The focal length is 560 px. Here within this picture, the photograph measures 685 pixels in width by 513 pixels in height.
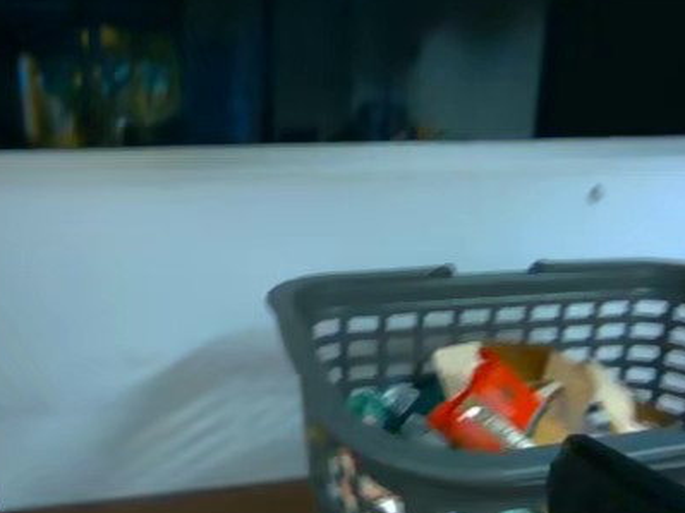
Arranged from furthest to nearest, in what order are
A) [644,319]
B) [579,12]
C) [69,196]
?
[579,12] → [644,319] → [69,196]

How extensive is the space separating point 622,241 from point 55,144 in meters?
0.650

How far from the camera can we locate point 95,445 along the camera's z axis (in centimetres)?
58.4

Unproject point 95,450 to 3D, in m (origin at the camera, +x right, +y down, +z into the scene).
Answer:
(-0.274, 0.215, 0.585)

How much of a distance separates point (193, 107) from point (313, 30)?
14.7cm

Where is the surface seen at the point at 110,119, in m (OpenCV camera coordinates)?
(-0.236, -0.140, 0.547)

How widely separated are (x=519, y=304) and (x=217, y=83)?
37.0 centimetres

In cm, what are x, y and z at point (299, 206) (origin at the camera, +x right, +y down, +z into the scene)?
(-4.7, -5.3, 59.1)

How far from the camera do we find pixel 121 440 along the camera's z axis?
0.590 m

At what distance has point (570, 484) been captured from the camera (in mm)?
93

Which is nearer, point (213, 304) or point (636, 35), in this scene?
point (213, 304)

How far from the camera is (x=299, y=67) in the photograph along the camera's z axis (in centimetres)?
58.3

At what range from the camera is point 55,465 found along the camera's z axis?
0.577 meters

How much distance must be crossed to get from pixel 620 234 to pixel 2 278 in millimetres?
694

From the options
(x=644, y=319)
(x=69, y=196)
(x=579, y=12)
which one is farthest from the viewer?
(x=579, y=12)

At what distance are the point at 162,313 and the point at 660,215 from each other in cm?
59.4

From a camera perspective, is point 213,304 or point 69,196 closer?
point 69,196

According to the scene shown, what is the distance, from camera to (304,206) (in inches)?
23.30

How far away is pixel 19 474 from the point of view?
1.866 ft

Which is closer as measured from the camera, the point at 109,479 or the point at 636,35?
the point at 109,479

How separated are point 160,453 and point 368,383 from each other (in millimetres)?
263

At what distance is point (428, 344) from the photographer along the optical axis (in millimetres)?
533

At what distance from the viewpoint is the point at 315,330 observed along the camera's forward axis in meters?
0.487
